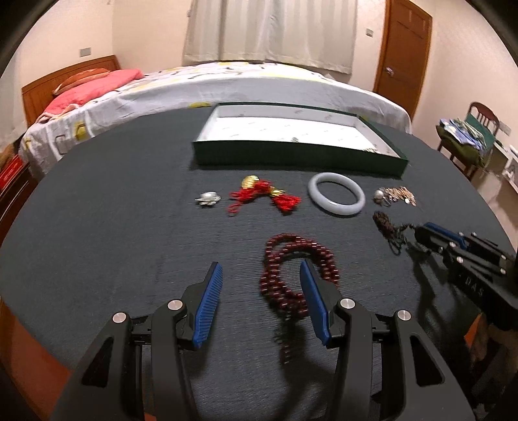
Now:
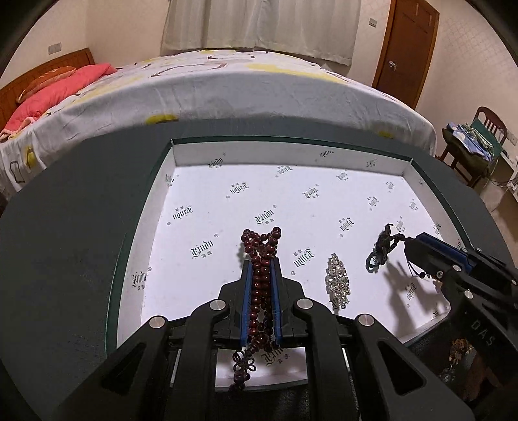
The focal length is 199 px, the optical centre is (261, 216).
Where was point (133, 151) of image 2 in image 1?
[188, 116]
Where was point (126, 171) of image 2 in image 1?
[186, 122]
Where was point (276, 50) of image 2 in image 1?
[284, 61]
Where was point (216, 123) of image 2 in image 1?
hidden
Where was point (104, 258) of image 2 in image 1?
[182, 143]
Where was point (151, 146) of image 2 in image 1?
[199, 114]
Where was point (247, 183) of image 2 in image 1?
[257, 122]
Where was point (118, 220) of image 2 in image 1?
[188, 134]
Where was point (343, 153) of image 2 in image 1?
[309, 111]
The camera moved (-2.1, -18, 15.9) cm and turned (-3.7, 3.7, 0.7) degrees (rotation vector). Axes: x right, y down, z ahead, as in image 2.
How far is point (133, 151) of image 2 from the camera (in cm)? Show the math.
Match in image 1: (188, 116)
Lens distortion: too large to triangulate
Depth by eye ~ 25.2 cm
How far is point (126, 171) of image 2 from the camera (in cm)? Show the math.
Match in image 1: (186, 122)
Lens distortion: too large to triangulate
Depth by eye ~ 21.5 cm
